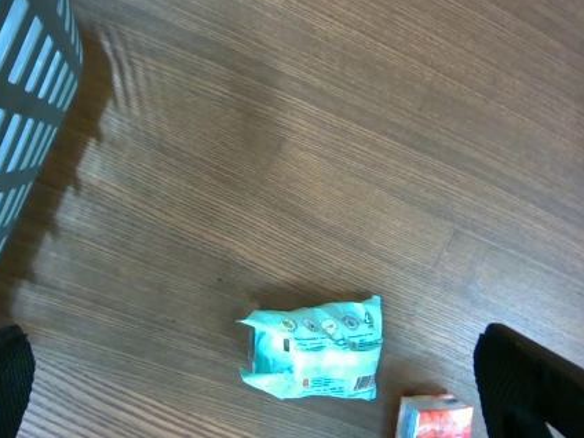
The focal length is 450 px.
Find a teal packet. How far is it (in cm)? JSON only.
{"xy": [314, 350], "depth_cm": 31.5}
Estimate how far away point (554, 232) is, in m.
0.386
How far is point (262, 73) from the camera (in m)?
0.340
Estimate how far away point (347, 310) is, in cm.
34.1
